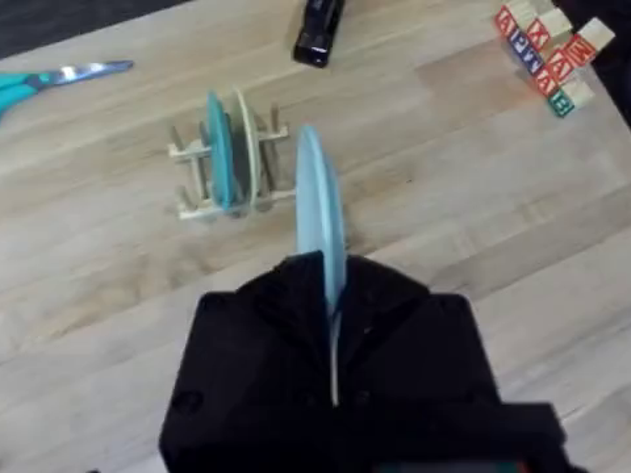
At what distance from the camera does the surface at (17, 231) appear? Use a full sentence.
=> The range from the camera to the surface at (17, 231) is 0.492 metres.
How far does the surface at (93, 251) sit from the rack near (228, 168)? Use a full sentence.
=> The vector from the rack near (228, 168) to the surface at (93, 251) has a length of 0.184 metres.
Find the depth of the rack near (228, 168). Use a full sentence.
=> As far as I can tell, the rack near (228, 168) is 0.411 metres from the camera.
